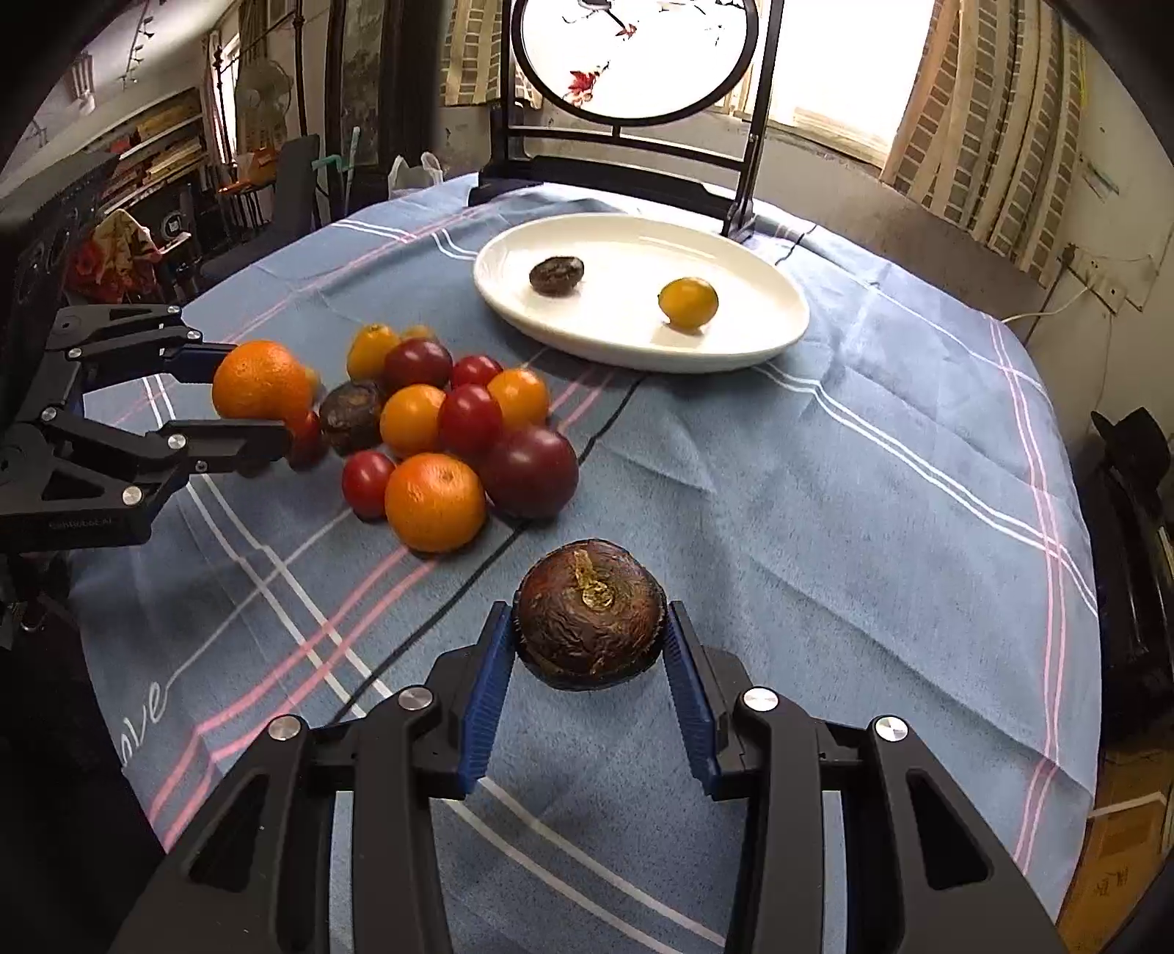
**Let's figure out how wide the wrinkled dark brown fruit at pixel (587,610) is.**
around 3.9 centimetres

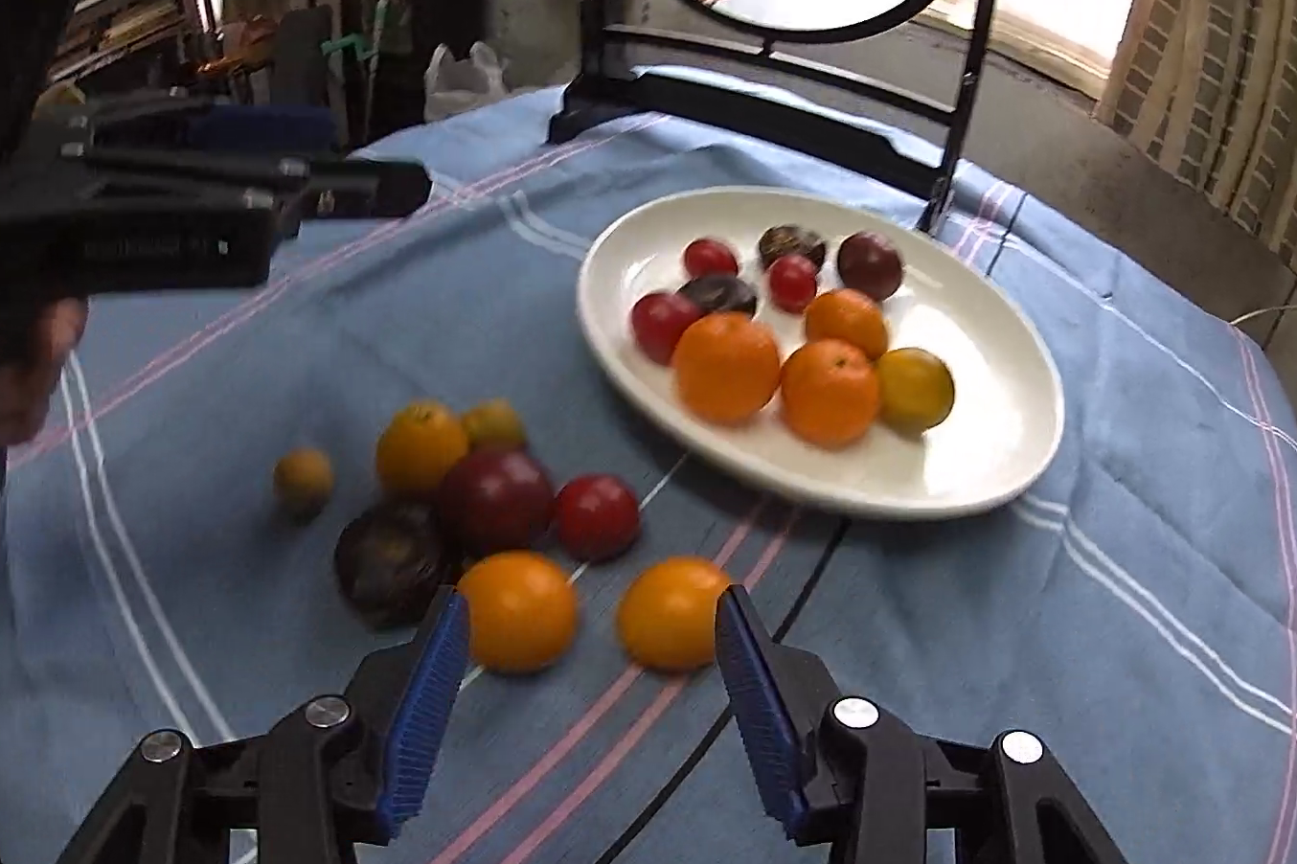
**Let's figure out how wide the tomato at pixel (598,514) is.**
around 3.0 centimetres

